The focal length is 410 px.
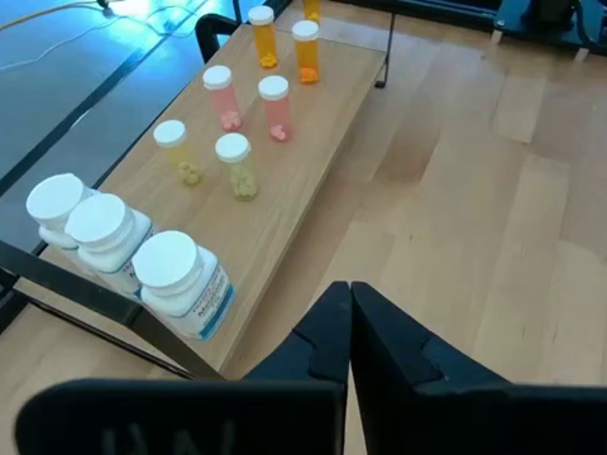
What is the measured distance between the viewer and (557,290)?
1.186 ft

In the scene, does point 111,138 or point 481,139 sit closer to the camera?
point 481,139

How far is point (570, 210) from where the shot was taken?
411 mm

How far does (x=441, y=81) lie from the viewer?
0.54m

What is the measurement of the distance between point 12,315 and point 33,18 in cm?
222.5

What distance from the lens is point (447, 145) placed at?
18.52 inches

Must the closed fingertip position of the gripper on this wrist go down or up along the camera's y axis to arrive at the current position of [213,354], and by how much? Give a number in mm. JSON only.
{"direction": "down", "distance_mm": 74}

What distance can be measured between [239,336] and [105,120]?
1486 mm

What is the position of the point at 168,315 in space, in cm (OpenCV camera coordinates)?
(-8.2, 5.4, 25.1)

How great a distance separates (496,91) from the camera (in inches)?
20.56

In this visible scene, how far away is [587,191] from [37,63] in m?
2.10

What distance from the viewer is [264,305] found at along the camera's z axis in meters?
0.37

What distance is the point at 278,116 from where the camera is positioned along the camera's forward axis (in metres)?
0.40

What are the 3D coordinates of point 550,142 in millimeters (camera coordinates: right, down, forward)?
(286, -99, 466)

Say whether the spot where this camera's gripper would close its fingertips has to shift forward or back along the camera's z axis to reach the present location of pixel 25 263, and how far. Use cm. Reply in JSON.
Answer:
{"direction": "forward", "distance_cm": 6.6}

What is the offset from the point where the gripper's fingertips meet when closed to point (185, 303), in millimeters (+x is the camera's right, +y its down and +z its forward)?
(-84, 26, 139)

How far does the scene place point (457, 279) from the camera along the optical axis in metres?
0.37

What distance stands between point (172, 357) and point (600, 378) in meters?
0.33

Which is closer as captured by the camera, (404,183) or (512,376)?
(512,376)

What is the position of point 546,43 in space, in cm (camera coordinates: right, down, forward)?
(33.4, -25.2, 55.1)

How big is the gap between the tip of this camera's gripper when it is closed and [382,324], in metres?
0.03

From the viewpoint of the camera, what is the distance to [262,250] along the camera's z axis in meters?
0.35

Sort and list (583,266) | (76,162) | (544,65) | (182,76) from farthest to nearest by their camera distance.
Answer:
1. (182,76)
2. (76,162)
3. (544,65)
4. (583,266)

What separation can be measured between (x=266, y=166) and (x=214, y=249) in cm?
10.4

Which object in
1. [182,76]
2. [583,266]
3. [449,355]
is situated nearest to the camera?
[449,355]

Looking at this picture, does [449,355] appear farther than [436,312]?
No

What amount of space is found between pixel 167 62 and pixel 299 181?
1.58m
